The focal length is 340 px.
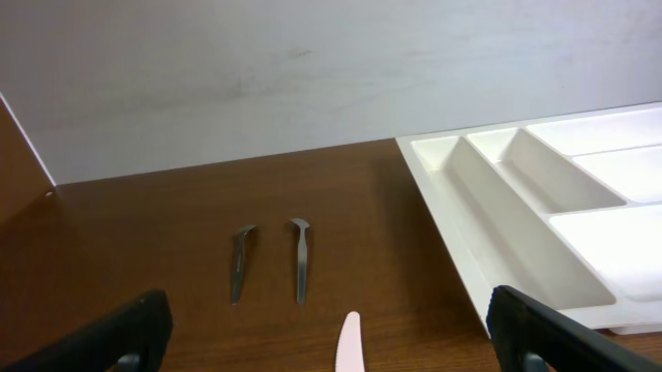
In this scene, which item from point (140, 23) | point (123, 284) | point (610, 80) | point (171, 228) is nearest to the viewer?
point (123, 284)

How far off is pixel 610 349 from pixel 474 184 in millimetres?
390

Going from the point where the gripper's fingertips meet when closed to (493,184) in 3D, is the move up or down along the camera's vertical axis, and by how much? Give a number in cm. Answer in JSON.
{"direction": "up", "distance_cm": 3.7}

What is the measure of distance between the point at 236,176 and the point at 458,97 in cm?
41.1

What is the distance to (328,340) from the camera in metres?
0.277

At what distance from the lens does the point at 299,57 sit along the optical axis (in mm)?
552

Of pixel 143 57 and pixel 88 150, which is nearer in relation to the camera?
pixel 143 57

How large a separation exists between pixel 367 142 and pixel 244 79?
24.1 cm

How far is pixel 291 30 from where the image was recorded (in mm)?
532

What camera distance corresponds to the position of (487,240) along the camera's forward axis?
35.7 cm

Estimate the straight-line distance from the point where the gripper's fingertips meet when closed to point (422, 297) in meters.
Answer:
0.231

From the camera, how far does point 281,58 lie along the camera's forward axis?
1.810 ft

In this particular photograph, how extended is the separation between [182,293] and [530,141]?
0.460 meters

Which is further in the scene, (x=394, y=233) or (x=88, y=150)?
(x=88, y=150)

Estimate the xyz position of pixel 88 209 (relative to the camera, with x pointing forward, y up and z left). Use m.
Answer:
(0.545, -0.036, 0.399)

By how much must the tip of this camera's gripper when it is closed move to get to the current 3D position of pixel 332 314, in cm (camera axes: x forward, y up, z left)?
(20.4, -8.0, -0.1)

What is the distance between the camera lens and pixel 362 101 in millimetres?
589

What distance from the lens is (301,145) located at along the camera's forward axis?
62.4 centimetres

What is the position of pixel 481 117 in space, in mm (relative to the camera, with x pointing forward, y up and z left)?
(608, 127, -271)

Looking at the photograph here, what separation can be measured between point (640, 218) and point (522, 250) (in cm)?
10.0

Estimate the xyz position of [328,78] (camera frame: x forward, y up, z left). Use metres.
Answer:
(0.568, 0.185, 0.007)

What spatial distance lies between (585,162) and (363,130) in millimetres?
336

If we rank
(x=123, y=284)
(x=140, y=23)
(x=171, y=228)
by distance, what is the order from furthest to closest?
1. (x=140, y=23)
2. (x=171, y=228)
3. (x=123, y=284)

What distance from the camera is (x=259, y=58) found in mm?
551

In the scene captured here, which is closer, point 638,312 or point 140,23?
point 638,312

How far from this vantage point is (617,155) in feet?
1.308

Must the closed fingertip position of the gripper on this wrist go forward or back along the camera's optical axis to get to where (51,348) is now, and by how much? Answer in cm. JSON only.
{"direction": "back", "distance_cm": 3.3}
